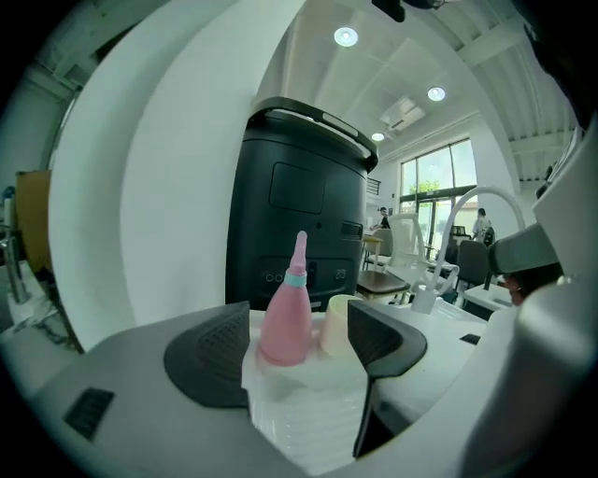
* **farther one between the cup at (335, 325) and the surface at (251, 169):** surface at (251, 169)
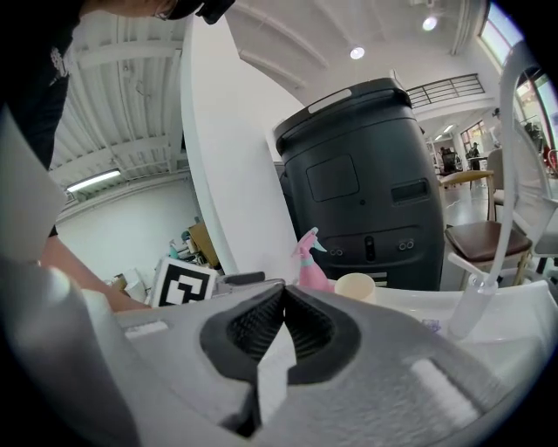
* **farther one between the surface at (257, 206) and the bottle at (309, 261):** surface at (257, 206)
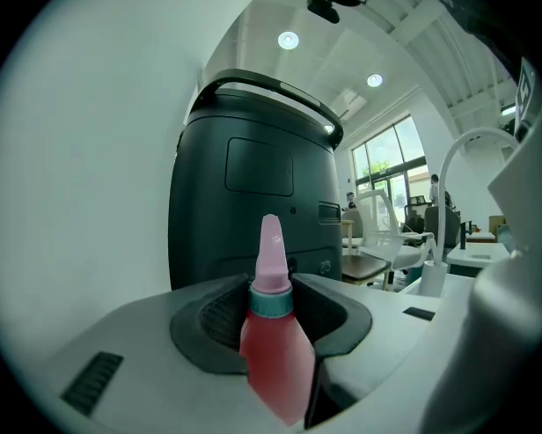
* **farther one between the surface at (203, 208) and the surface at (364, 221):** surface at (364, 221)
